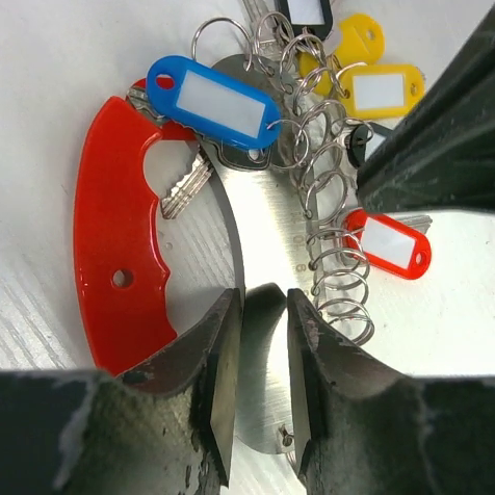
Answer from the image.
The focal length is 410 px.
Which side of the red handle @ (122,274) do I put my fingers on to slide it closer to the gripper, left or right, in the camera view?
left
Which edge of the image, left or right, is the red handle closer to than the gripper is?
left
